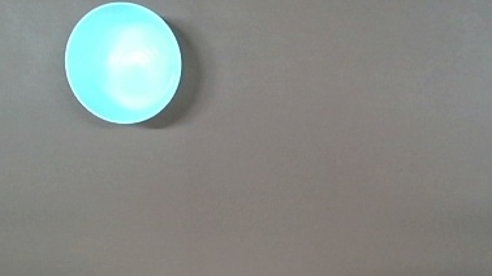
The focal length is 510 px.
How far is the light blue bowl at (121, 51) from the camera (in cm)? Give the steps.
Physical size: about 12.1 cm
Opposite edges: (123, 3), (123, 123)
Apparent size = 123 - 3 = 120 px
Distance = focal length * physical size / apparent size = 510 * 12.1 / 120 = 51.4 cm
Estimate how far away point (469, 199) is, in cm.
55.3
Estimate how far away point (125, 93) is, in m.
0.550
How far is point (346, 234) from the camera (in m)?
0.567
